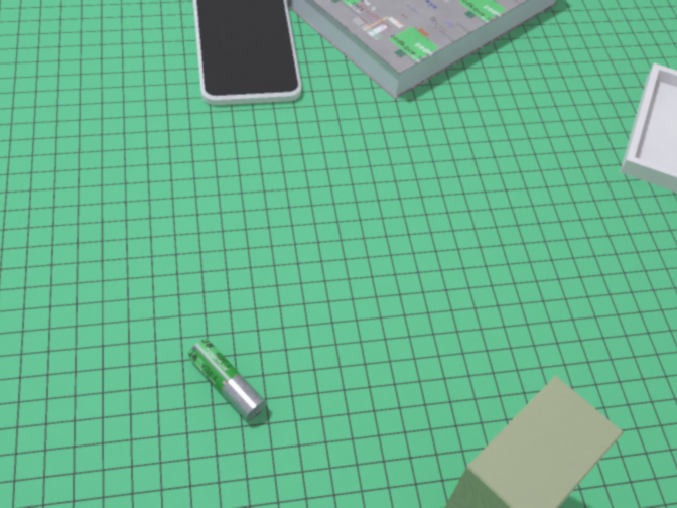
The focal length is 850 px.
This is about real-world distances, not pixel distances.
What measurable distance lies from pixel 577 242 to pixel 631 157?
76 mm

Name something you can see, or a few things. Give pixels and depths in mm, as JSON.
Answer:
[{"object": "battery", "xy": [227, 379], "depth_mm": 453}]

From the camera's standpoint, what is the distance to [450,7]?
62.2cm

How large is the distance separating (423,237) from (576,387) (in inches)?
5.09

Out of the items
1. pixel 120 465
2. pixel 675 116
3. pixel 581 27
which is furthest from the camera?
pixel 581 27

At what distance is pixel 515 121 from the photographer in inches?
23.49

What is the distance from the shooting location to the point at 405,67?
58.3 cm

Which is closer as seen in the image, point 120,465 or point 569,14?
point 120,465

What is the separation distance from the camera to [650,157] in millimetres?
582

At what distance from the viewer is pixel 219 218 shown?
53.0 cm

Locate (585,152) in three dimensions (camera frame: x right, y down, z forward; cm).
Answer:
(17.0, -7.0, 58.5)

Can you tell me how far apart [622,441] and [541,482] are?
14.2 cm

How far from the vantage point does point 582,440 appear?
35.5cm

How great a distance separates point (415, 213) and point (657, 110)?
20.6cm

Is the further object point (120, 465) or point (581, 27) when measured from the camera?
point (581, 27)

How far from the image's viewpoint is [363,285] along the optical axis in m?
0.510

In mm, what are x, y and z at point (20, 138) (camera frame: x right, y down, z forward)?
(-205, -75, 555)

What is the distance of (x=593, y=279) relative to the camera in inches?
20.66
